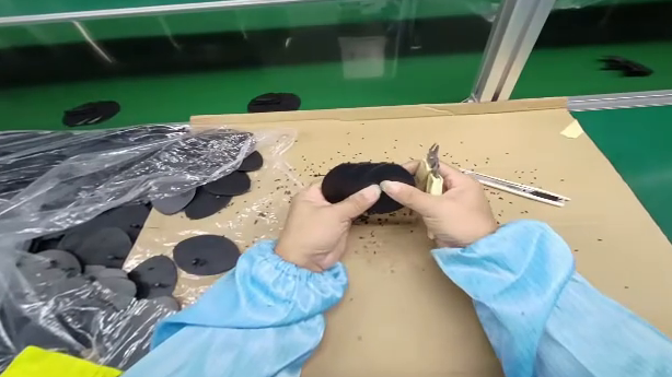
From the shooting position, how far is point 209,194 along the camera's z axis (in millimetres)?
444

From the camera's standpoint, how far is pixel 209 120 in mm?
499

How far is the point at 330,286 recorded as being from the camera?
0.32m

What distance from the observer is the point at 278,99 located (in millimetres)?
553

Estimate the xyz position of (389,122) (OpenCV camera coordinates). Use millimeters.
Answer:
(77, -125, 477)

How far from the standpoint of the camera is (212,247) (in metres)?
0.40

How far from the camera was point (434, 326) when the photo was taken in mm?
343

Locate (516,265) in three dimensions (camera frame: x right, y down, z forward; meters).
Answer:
(0.139, 0.076, 0.276)

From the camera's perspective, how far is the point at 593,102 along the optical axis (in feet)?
1.35

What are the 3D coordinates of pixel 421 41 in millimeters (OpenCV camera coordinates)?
(390, -883, 1409)

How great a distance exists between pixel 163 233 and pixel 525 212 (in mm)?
408

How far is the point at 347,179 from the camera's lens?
324 mm

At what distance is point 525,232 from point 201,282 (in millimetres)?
310

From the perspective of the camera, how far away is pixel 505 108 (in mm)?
460
